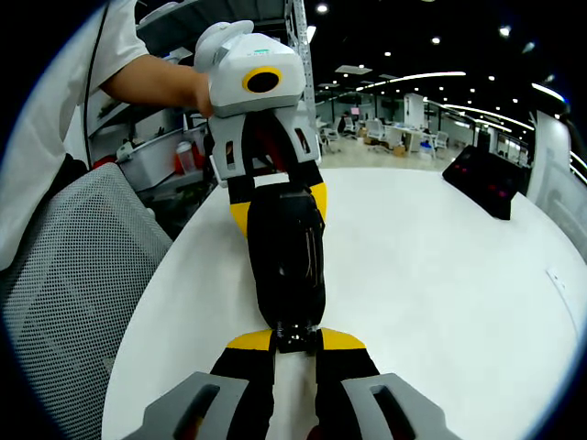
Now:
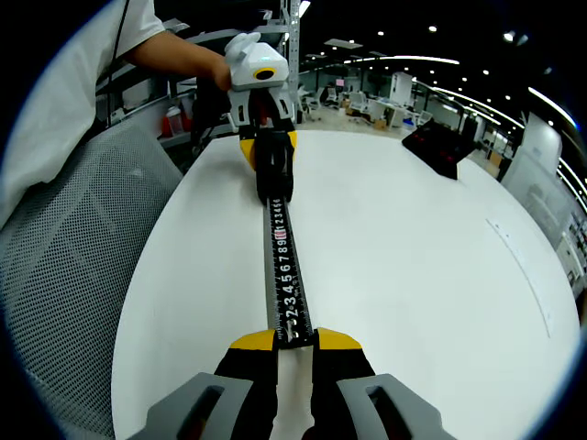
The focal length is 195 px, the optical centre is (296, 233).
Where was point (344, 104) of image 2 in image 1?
[361, 134]
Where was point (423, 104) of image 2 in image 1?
[437, 124]
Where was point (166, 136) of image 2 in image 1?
[178, 173]
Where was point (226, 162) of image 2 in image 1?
[225, 223]
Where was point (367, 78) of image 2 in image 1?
[380, 103]
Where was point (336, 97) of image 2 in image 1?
[353, 127]
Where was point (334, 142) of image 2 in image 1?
[368, 184]
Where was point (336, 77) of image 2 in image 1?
[350, 106]
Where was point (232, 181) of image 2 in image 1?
[229, 262]
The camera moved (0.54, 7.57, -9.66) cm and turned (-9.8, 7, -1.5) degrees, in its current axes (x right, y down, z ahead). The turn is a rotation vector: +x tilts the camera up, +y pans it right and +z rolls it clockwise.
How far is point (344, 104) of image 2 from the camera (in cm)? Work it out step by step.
Same point in image 1: (361, 134)
Lens distortion: too large to triangulate
Depth by eye ≈ 364.7 cm
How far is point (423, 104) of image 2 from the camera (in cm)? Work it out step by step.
Same point in image 1: (437, 124)
Lens distortion: too large to triangulate
Depth by eye ≈ 359.9 cm
